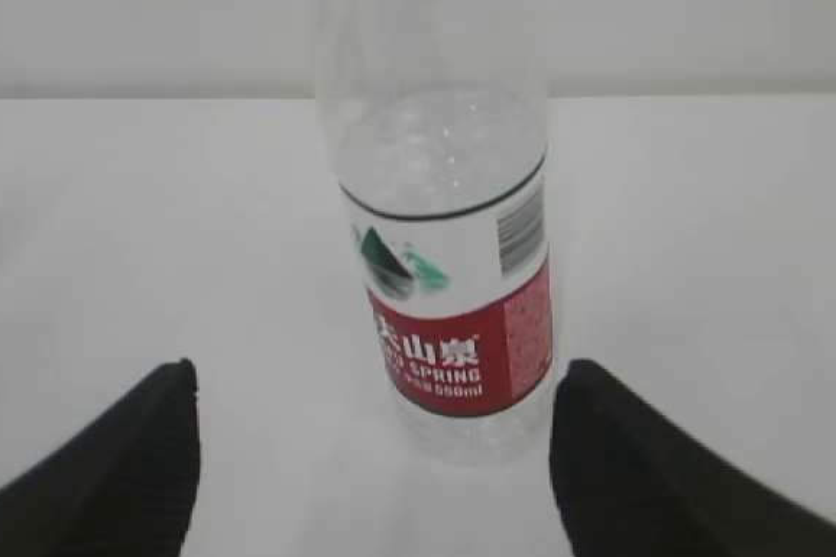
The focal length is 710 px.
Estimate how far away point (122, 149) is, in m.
0.48
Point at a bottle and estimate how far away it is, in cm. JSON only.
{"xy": [433, 94], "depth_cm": 17.6}
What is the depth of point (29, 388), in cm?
33.5
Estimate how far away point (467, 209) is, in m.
0.19
